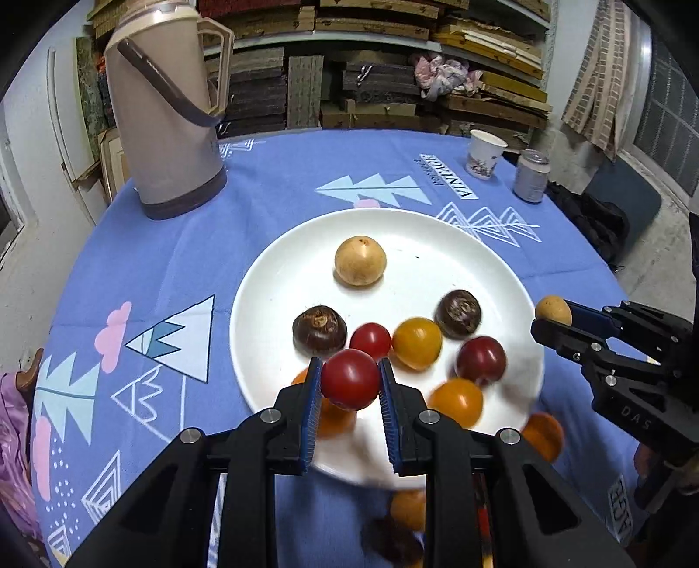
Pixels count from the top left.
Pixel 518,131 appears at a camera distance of 113.9 centimeters.
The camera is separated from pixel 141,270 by 26.0 centimeters.
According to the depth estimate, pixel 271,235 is 29.9 centimeters from the camera.
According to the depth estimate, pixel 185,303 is 23.6 centimeters from the camera.
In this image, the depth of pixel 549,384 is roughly 19.7 centimeters.
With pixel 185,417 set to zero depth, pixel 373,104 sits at 90.1 centimeters.
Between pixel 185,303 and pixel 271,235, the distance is 12.4 centimeters.
